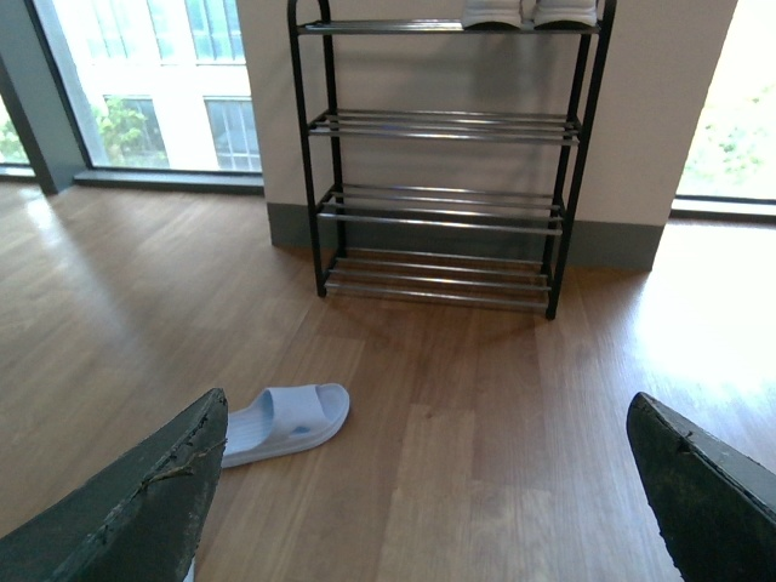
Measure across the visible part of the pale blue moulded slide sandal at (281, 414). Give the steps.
Physical size ≈ 10.3 cm
Opposite edges: (276, 388), (290, 452)
Size in the image = √((290 - 276)² + (452 - 388)²) = 66 px
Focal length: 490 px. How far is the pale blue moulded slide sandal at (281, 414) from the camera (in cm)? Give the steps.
Distance = focal length × physical size / size in the image = 490 × 10.3 / 66 = 76.5 cm
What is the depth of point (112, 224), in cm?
140.7
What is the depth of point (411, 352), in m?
0.91
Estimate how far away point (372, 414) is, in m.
0.79
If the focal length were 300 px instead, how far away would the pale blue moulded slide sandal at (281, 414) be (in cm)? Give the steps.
Distance = focal length × physical size / size in the image = 300 × 10.3 / 66 = 46.8 cm
